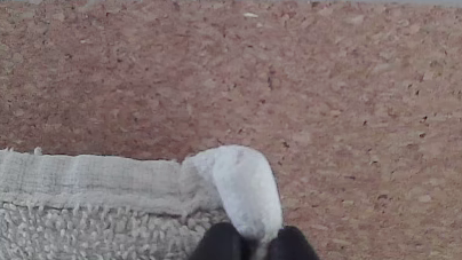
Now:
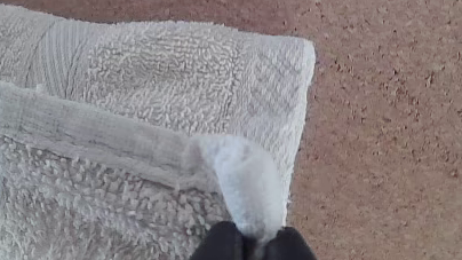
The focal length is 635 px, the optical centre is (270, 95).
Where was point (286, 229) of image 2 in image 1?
on the gripper
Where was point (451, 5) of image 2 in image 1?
out of view
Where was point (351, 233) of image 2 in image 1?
out of view
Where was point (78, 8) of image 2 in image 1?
out of view
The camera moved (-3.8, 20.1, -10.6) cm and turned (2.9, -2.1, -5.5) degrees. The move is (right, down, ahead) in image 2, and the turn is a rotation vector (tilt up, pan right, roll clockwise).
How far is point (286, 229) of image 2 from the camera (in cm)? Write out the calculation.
Same point in image 1: it moves with the camera, so can't triangulate
Estimated depth ~ 9.1 cm
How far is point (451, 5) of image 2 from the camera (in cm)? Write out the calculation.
Same point in image 1: out of view, so can't triangulate
Estimated depth ~ 19.1 cm
